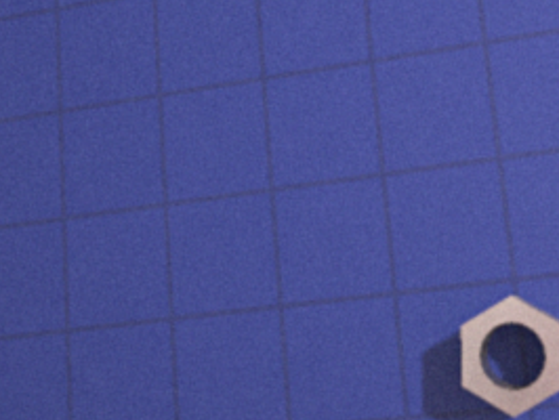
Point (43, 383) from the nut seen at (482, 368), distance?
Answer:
13.2 centimetres.
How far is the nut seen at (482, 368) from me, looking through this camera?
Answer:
24.9 centimetres.
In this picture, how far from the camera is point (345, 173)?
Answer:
28.0 centimetres.
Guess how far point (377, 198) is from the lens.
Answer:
27.6 centimetres.
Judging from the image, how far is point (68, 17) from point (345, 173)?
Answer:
10.4 centimetres.
